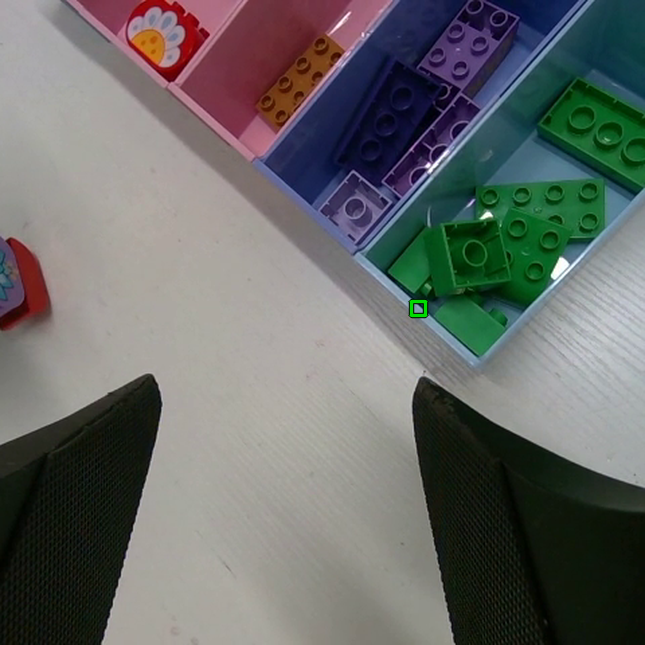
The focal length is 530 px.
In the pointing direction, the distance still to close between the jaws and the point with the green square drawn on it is 7.2 centimeters.
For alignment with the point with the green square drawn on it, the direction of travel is right.
